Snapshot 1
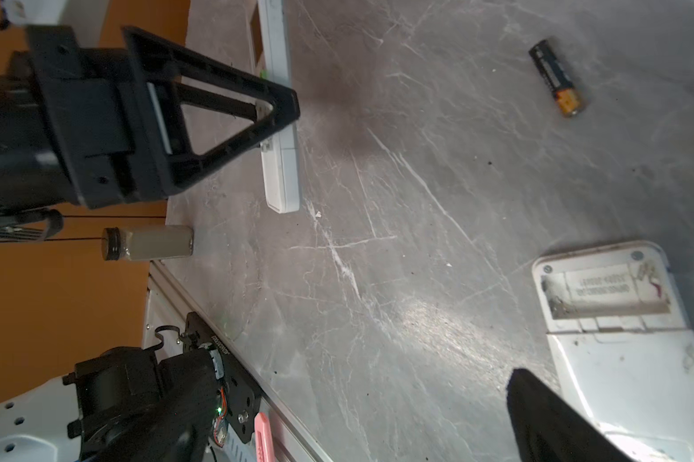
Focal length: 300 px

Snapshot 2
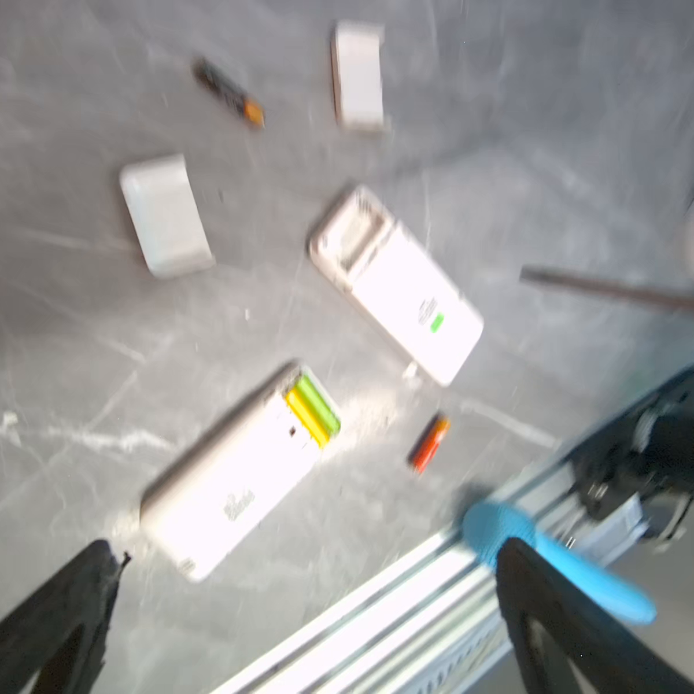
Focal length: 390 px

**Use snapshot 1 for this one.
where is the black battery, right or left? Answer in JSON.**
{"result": "right"}

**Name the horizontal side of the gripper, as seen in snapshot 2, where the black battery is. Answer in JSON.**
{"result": "left"}

